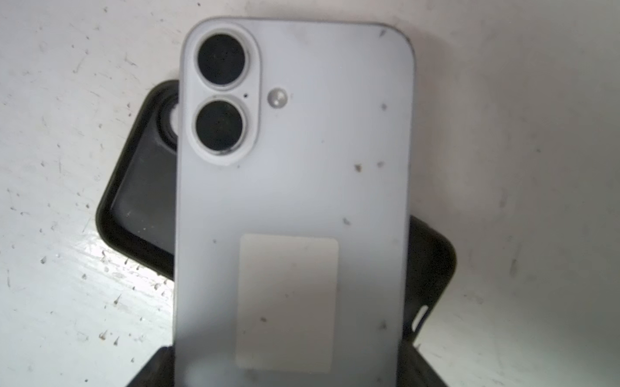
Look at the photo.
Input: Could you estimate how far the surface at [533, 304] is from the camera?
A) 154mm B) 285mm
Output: A
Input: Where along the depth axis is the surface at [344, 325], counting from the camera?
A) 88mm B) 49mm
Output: A
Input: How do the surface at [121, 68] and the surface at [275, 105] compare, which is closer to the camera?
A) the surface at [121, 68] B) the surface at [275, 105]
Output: B
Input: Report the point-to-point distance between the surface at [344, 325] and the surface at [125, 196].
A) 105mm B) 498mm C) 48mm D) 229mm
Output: A
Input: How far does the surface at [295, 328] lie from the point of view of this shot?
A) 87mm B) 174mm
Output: A
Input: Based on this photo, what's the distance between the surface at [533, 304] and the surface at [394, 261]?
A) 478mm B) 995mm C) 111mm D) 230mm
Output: C
